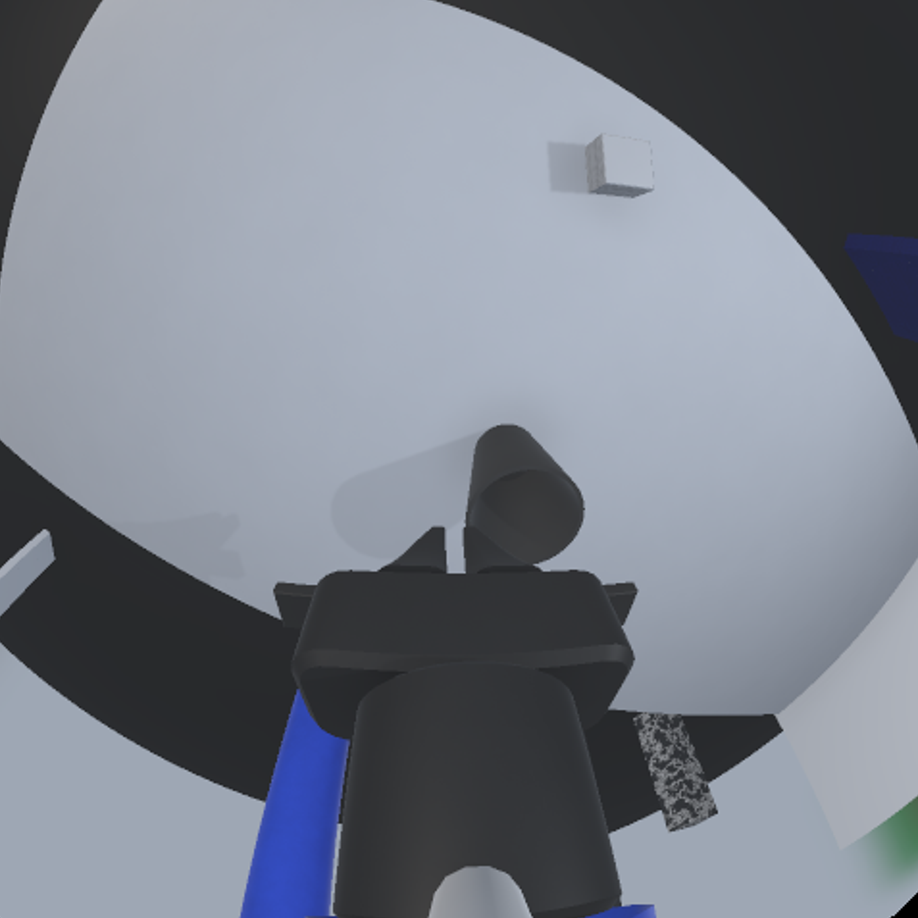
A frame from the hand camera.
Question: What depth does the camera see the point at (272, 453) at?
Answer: It's roughly 33 centimetres from the lens.

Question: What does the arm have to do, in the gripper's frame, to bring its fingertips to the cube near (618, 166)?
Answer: 11 centimetres right, 19 centimetres up and 11 centimetres forward in the hand's frame.

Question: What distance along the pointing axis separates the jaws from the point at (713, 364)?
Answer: 15 centimetres more.

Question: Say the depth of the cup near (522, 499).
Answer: 31 centimetres, roughly.

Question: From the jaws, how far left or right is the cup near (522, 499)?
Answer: That's 6 centimetres right.

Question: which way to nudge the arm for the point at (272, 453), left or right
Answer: left

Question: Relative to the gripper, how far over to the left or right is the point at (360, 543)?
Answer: Something like 8 centimetres left.

